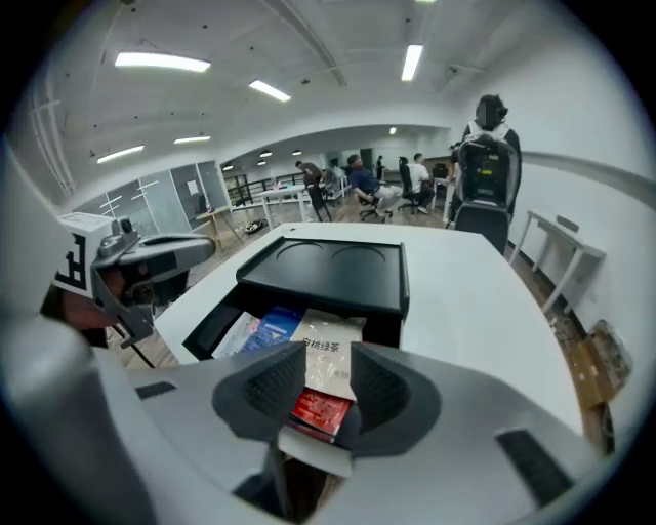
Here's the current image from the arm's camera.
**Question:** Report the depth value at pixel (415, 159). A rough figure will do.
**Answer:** Its depth is about 266 centimetres.

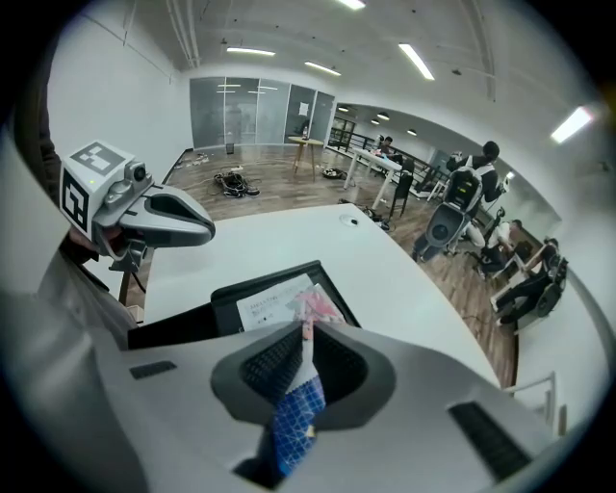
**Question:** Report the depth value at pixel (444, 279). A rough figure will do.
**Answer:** Its depth is about 145 centimetres.

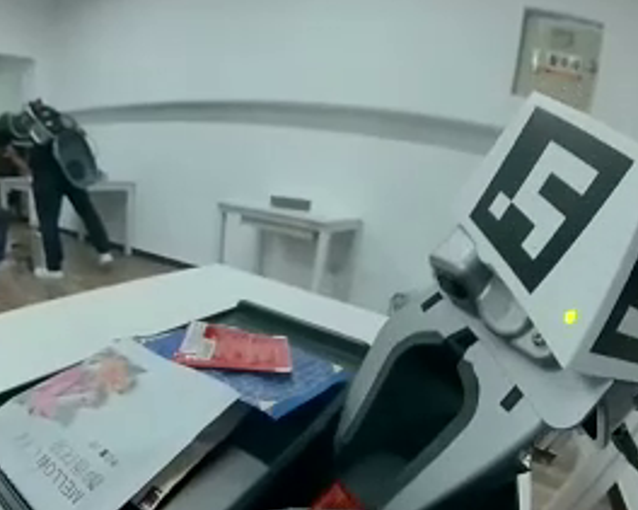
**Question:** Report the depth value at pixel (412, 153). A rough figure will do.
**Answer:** Its depth is about 230 centimetres.

